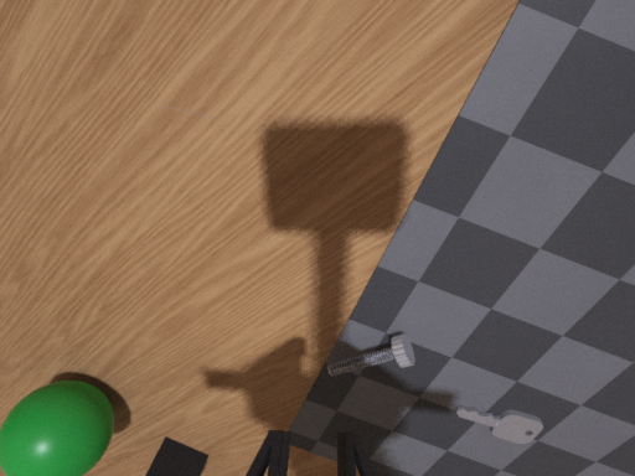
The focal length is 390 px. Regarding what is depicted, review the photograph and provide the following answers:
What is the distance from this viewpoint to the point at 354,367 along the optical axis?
18.6 centimetres

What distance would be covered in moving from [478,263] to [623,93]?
0.072 metres

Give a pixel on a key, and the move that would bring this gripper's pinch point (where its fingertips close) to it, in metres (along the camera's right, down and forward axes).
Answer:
[506,424], offset (0.097, 0.035, 0.082)

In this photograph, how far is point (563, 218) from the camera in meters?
0.143

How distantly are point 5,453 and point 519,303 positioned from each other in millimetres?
262

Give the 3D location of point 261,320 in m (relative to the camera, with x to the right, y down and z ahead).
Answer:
(-0.028, 0.041, 0.196)

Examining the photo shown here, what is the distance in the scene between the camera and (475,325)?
0.174 m

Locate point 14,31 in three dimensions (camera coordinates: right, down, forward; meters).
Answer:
(-0.108, -0.074, 0.141)

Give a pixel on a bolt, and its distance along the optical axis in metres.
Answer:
(397, 352), 0.173 metres

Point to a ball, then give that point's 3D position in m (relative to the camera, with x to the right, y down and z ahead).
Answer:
(56, 430), at (-0.137, 0.101, 0.207)

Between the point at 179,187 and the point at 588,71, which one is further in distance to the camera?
the point at 179,187

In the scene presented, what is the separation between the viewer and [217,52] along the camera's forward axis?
0.134 meters

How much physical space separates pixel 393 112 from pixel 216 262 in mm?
102

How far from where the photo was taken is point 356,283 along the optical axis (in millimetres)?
175

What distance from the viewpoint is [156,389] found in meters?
0.241

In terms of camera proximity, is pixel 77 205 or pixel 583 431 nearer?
pixel 77 205

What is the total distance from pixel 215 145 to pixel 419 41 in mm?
81

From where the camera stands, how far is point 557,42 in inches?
4.54

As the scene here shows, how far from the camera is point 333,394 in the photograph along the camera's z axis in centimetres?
21.4

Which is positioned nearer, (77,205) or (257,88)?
(257,88)
